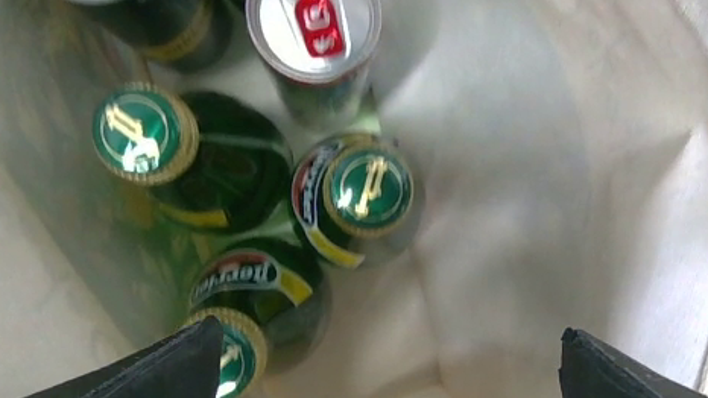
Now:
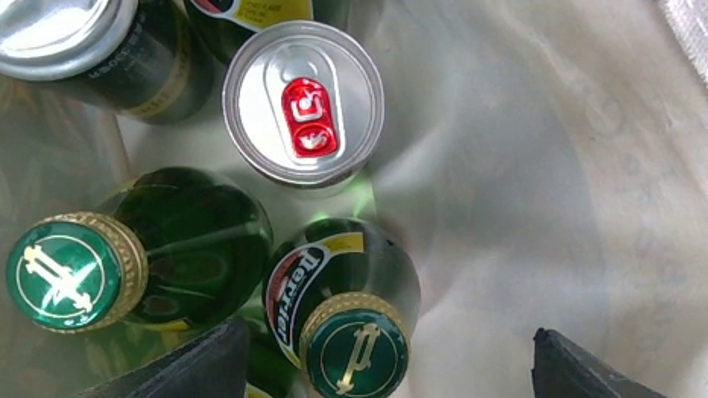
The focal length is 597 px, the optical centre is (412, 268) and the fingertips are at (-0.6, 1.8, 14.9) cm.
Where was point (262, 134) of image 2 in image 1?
[280, 43]
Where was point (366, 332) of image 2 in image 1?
[376, 166]
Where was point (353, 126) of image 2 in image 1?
[356, 32]
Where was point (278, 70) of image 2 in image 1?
out of view
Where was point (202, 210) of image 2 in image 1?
[234, 119]
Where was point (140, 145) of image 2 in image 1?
[171, 85]
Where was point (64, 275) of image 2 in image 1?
[138, 129]
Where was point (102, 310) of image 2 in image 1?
[167, 158]
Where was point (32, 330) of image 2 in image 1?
[98, 223]
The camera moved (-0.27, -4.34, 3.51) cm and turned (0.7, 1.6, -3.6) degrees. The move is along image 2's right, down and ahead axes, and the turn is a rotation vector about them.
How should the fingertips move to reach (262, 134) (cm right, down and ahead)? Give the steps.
In image 1: (280, 43)
Lens distortion: small
With the camera's turn undone = (280, 43) rotated by (-0.7, -1.6, 3.6) degrees = (277, 42)
Disparity in y = 42 - 134 = -92 px
Pixels from centre = 42 - 268 = -226 px
Depth = (focal length * move down - pixels from centre * move ahead) / disparity = (597 * (-4.34) - (-226) * 3.51) / (-92) = (-2590.98 - (-793.26)) / (-92) = -1797.72 / (-92) = 19.5 cm
Right of the camera = (x - centre x) * depth / focal length = (262 - 412) * 19.5 / 597 = -4.9 cm
Down from the camera = (y - centre y) * depth / focal length = (134 - 268) * 19.5 / 597 = -4.4 cm
From the fingertips = (right, down, depth) - fingertips = (-4.9, -4.4, 19.5) - (-0.6, 1.8, 14.9) = (-4.3, -6.2, 4.6) cm
Between the fingers? no
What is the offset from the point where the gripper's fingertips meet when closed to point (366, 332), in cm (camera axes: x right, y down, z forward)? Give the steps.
In image 1: (376, 166)
Lens distortion: small
With the camera's turn undone = (376, 166) rotated by (-0.7, -1.6, 3.6) degrees = (366, 171)
Disparity in y = 171 - 332 = -161 px
Pixels from centre = 171 - 268 = -97 px
Depth = (focal length * move down - pixels from centre * move ahead) / disparity = (597 * (-4.34) - (-97) * 3.51) / (-161) = (-2590.98 - (-340.47)) / (-161) = -2250.51 / (-161) = 14.0 cm
Right of the camera = (x - centre x) * depth / focal length = (366 - 412) * 14.0 / 597 = -1.1 cm
Down from the camera = (y - centre y) * depth / focal length = (332 - 268) * 14.0 / 597 = 1.5 cm
From the fingertips = (right, down, depth) - fingertips = (-1.1, 1.5, 14.0) - (-0.6, 1.8, 14.9) = (-0.5, -0.3, -0.9) cm
Between the fingers? yes
